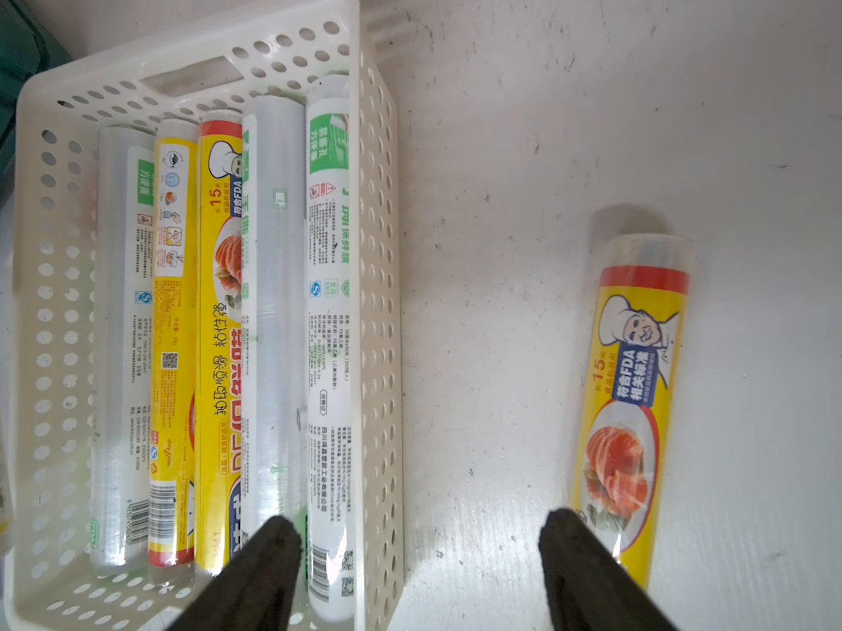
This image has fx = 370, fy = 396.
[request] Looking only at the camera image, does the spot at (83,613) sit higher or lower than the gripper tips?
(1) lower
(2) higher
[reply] 1
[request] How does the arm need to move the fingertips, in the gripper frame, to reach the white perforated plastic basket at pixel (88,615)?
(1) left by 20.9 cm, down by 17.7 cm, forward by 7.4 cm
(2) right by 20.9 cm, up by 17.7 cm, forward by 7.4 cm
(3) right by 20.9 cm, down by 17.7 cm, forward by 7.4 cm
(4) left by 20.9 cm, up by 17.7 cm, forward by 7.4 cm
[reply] 1
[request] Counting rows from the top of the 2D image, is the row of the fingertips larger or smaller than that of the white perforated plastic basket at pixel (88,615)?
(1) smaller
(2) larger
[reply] 1
